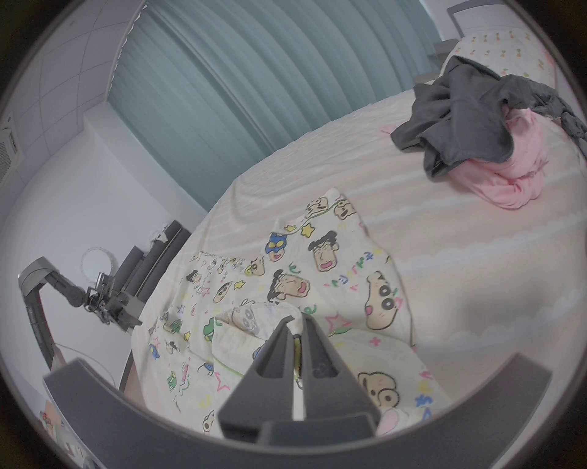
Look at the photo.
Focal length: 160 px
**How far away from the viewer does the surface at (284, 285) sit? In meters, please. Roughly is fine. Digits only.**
0.19

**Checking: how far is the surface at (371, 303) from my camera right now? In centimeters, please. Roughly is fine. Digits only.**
12

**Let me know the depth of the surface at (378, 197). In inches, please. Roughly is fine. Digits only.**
9

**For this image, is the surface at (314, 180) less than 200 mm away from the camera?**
no

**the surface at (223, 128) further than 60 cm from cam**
yes

